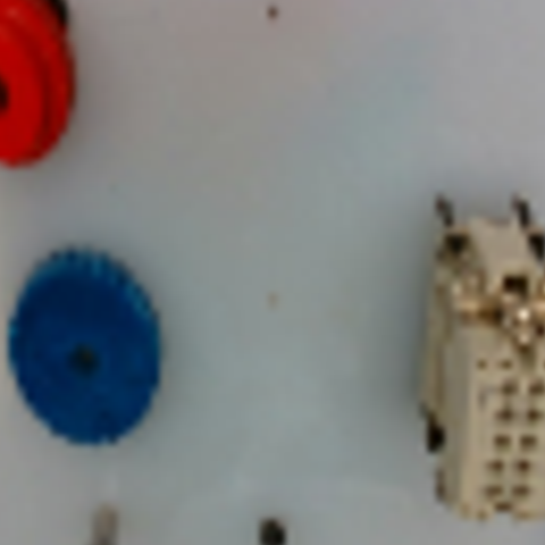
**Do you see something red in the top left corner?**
Yes, there is.

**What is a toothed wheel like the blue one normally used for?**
It is normally used to pass turning motion on to another gear.

**Could you work out the distance between the blue gear at [88, 339] and point [431, 29]?**
21.8 centimeters

**Estimate depth: point [431, 29].**
25.8 centimeters

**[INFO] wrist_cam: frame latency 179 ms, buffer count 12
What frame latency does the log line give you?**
179 ms

**For this image, determine the depth of the blue gear at [88, 339].**
30.5 centimeters

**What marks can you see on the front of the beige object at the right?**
It has rows of small dark holes on its lower front.

